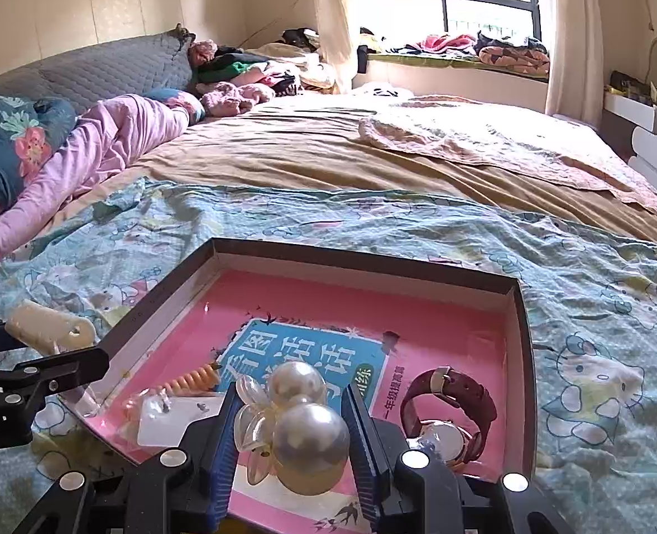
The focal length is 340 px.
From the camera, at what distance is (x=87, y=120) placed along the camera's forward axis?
2.484 feet

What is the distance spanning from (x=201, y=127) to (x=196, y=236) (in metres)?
1.070

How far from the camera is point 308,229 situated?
1.420 ft

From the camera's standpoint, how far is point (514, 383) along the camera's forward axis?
0.660 feet

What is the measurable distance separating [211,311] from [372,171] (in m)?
0.398

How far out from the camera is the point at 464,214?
424mm

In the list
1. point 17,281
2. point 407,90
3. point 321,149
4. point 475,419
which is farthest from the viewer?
point 407,90

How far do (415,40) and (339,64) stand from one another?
87.7 centimetres

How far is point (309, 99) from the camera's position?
5.078ft

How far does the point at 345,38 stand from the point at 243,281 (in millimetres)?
2467

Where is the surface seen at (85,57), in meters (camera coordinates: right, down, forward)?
(-1.177, -1.137, 1.179)

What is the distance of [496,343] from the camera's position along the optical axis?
0.247 m

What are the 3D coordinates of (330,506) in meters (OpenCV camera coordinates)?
(0.004, 0.130, 0.154)

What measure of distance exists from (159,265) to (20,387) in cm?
31.2

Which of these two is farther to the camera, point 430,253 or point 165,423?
point 430,253

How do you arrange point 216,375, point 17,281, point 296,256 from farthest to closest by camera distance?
point 17,281
point 296,256
point 216,375

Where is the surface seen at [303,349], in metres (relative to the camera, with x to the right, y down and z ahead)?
(-0.018, 0.062, 0.254)

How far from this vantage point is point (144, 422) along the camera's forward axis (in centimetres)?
18.1

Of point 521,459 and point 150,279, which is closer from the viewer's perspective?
point 521,459

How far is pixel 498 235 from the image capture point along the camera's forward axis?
0.376 m

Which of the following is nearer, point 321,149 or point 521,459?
point 521,459

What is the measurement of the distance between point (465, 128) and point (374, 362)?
865 millimetres

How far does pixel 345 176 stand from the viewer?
564 mm
